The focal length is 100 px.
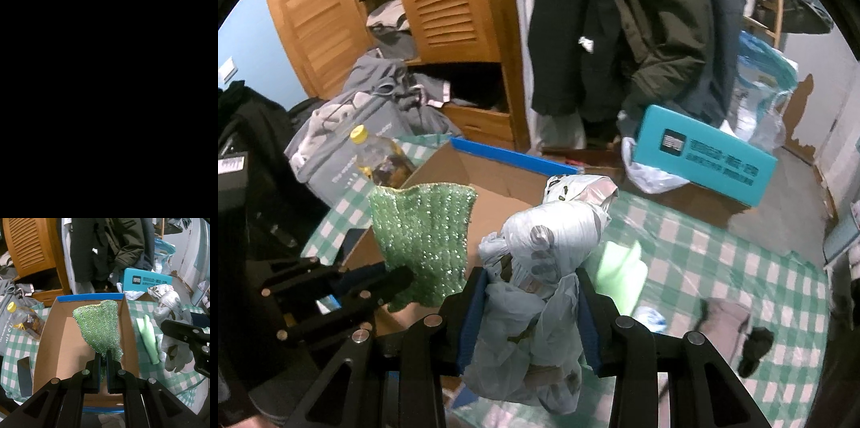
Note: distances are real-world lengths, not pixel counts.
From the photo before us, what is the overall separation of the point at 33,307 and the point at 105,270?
1.590 ft

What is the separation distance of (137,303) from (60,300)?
0.306 m

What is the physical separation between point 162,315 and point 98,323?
0.248 ft

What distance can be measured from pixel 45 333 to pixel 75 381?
0.218m

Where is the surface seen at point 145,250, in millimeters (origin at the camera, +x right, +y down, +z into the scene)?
(239, -423, 429)

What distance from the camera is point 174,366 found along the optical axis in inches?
3.58

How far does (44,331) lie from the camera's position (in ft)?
0.755

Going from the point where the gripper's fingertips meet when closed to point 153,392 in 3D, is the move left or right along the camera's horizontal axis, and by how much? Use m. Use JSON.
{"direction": "right", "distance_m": 0.039}

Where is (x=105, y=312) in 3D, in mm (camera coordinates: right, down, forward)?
(0, -12, 113)

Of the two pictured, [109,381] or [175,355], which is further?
[175,355]

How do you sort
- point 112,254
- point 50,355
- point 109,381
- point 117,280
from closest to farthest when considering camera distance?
point 109,381, point 50,355, point 112,254, point 117,280

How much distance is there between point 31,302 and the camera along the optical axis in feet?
2.263

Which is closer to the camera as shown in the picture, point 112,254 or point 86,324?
point 86,324

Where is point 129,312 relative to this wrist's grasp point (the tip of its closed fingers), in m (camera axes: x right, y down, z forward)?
(0.066, -0.066, 0.115)

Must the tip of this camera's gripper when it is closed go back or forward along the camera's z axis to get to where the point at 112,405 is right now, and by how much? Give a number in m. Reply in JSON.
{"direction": "forward", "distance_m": 0.032}

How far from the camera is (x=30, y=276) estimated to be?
0.706m

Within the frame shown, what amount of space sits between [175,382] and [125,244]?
2.299 feet

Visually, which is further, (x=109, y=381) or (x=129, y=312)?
(x=129, y=312)

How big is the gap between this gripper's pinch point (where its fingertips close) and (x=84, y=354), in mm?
191

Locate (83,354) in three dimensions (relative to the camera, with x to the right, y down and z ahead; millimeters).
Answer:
(-67, 99, 300)

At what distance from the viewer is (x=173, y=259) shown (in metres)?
1.150

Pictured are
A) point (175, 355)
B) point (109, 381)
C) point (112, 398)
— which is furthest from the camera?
point (112, 398)

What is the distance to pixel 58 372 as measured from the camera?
0.261m

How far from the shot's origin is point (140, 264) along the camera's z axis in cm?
49.0

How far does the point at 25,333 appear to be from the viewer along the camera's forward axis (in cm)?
25.0

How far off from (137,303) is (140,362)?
0.803 ft

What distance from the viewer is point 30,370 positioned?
249 mm
